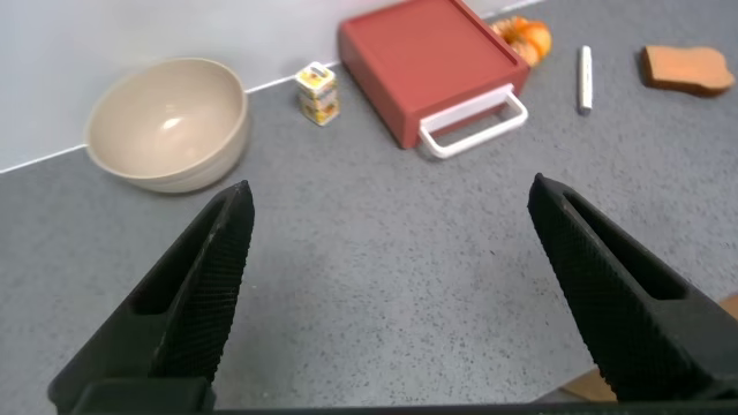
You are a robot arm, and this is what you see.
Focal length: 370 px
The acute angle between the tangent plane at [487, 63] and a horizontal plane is 2 deg.
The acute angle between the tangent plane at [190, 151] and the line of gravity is 84 deg.
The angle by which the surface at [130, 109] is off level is 60 deg.
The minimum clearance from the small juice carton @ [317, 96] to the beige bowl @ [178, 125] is 7.0 cm.
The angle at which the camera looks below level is 61 deg.
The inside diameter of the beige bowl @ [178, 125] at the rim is 18.8 cm.
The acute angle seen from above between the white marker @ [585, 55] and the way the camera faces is 17 deg.
